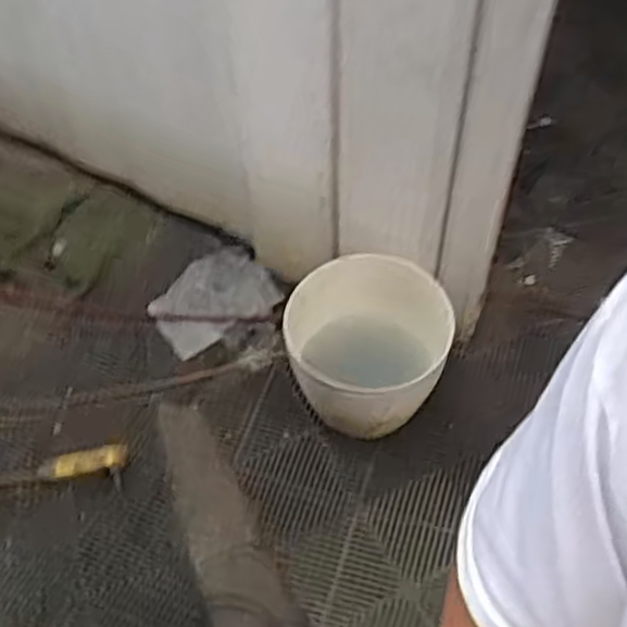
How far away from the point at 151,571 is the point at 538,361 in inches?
36.60

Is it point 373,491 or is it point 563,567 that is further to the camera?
point 373,491

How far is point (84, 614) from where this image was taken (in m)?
1.525

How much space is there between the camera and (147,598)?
1553 mm

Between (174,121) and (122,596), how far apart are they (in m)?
1.029

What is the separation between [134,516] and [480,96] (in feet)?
3.457

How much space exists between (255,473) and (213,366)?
30.2 cm

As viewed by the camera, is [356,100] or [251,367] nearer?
[356,100]

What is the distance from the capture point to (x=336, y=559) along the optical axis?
62.50 inches

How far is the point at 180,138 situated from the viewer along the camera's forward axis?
6.353ft

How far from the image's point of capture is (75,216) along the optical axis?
86.54 inches

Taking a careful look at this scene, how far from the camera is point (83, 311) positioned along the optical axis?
6.522ft

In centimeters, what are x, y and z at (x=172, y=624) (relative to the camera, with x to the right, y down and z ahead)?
(-27.2, 59.7, 152.6)

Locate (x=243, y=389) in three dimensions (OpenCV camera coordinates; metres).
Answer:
(-0.159, 0.176, 1.876)

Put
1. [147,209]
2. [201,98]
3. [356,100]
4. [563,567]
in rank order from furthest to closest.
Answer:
[147,209] > [201,98] > [356,100] > [563,567]

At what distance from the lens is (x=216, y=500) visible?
5.500 feet

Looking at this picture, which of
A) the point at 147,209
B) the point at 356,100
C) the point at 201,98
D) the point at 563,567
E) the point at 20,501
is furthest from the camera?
the point at 147,209

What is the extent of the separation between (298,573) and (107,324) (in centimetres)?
78.9

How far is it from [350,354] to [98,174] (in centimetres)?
91.9

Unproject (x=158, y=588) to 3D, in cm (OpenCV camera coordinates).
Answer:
(-30.6, 54.0, 156.7)

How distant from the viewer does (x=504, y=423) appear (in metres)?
1.741

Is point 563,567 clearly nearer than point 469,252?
Yes

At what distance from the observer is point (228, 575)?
1589mm
